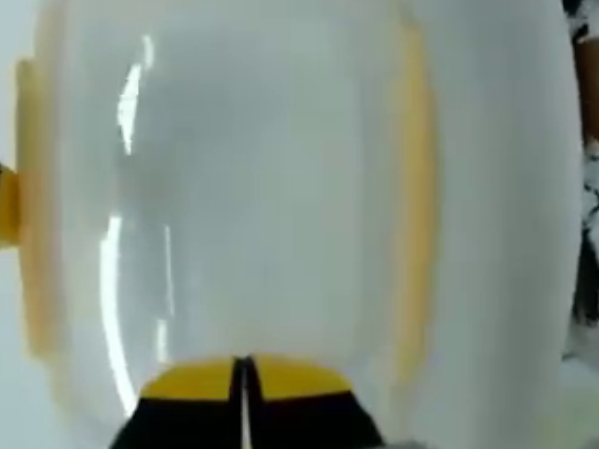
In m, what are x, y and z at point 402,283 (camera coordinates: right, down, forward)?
(0.056, 0.032, 0.209)

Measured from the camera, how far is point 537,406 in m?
0.229

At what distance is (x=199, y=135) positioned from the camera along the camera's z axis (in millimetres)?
194

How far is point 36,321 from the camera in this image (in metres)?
0.205

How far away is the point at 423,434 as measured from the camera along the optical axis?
0.225m

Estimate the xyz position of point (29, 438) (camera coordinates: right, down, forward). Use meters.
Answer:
(-0.192, 0.173, 0.219)

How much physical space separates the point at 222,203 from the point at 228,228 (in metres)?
0.013

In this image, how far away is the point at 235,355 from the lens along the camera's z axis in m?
0.211

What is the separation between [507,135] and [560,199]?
5.7cm

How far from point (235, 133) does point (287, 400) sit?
0.469ft

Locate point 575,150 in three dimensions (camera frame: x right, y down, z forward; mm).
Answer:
(176, -38, 205)

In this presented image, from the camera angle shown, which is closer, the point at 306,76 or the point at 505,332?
the point at 306,76

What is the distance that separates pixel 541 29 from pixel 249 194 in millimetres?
206

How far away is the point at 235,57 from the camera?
189 mm

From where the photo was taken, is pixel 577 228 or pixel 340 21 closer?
pixel 340 21

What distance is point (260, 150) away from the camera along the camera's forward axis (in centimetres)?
19.6

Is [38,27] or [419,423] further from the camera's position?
[419,423]

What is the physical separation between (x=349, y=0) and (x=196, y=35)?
85 mm

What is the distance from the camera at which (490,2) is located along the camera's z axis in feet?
0.624

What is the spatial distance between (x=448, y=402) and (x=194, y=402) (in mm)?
199

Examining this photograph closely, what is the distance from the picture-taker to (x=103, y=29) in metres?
0.183
